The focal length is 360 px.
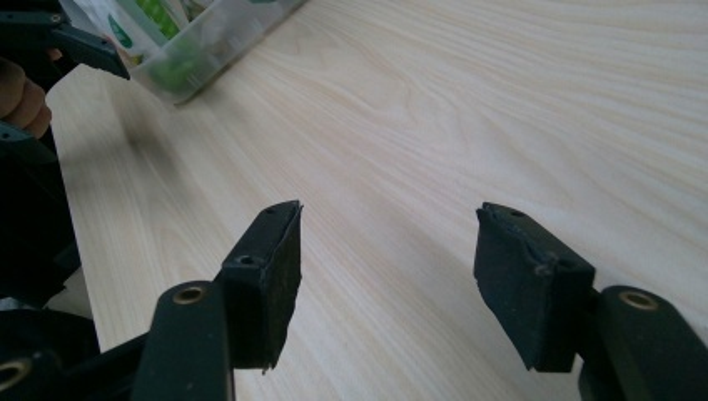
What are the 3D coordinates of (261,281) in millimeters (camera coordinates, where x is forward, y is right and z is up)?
(69, -18, -15)

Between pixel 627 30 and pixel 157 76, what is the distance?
327 millimetres

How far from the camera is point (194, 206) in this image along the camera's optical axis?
10.19 inches

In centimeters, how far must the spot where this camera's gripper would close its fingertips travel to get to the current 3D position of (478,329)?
7.4

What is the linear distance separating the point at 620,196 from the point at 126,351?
0.596 feet

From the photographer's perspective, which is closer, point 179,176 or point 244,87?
point 179,176

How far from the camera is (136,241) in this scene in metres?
0.264

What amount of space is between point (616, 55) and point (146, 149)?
352mm

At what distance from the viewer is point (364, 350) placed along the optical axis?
16.4 cm

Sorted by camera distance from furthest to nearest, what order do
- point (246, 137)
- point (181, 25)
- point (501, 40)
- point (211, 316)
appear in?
point (181, 25), point (246, 137), point (501, 40), point (211, 316)

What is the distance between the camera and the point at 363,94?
0.250 meters

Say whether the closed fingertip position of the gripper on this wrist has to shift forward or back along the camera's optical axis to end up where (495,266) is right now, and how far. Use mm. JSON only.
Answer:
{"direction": "back", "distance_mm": 22}

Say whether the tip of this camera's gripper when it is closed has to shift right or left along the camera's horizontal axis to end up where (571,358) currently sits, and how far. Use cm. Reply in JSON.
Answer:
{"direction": "right", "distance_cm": 3.5}

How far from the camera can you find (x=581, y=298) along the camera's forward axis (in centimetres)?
6.9

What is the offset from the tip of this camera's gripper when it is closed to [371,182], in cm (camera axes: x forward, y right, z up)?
(9.6, 0.1, 1.7)

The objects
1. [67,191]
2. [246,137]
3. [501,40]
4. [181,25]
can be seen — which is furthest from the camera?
[67,191]

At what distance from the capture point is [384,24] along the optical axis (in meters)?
0.281

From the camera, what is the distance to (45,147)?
0.198 meters

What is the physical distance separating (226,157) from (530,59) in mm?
214

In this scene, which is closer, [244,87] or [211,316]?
[211,316]

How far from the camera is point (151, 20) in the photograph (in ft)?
0.929

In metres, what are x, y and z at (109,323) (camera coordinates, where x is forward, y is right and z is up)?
(0.232, -0.158, -0.079)

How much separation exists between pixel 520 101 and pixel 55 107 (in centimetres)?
53.3

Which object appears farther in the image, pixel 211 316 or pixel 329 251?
pixel 329 251

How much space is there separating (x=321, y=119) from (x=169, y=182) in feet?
0.437

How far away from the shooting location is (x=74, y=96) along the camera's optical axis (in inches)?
17.64

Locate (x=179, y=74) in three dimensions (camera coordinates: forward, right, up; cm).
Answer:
(30.9, -14.9, 10.8)
